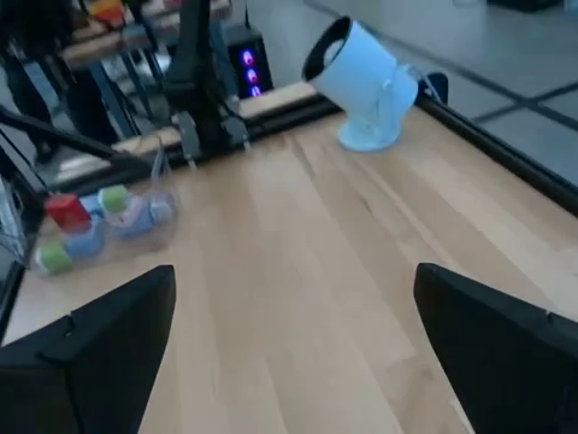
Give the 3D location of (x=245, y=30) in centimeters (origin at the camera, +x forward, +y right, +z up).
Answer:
(255.7, -29.3, 123.2)

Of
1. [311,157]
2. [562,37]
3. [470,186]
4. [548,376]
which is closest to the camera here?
[548,376]

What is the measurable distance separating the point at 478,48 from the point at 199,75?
9.114 ft

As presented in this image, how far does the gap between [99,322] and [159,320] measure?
24mm

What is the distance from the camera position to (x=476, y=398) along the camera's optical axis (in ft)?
0.278

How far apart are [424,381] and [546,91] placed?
2427 millimetres

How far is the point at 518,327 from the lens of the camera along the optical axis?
72 mm

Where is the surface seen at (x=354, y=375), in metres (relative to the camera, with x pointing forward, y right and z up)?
(0.373, 0.061, -0.149)

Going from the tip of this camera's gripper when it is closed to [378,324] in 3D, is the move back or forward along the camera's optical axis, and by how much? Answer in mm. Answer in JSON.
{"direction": "forward", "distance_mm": 298}

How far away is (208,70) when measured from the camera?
64.7 centimetres

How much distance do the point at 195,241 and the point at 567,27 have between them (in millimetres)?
3243

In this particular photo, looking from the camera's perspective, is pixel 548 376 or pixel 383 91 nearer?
pixel 548 376

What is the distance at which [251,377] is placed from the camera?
0.390 meters

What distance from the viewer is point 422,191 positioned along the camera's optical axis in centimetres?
54.6

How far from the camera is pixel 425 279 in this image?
0.104 m

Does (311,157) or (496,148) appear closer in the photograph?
(496,148)

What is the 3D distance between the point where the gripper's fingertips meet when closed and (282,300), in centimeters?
35.4

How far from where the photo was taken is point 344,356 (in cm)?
38.9

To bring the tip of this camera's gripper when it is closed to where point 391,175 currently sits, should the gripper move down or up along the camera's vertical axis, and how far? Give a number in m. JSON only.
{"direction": "up", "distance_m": 0.079}

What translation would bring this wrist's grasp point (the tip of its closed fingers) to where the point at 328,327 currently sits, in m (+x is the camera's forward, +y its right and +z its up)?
(0.307, 0.037, -0.098)

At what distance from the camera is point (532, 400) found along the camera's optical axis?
2.75 inches

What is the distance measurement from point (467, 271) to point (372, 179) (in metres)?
0.203

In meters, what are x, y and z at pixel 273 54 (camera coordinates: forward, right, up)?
(3.270, -0.130, 1.362)

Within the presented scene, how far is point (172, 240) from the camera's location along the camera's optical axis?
22.52 inches

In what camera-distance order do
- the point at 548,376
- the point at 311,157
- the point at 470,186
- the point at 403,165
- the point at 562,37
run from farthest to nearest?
the point at 562,37, the point at 311,157, the point at 403,165, the point at 470,186, the point at 548,376

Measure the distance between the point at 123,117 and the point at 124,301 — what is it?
220.1cm

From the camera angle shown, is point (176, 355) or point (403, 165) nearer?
point (176, 355)
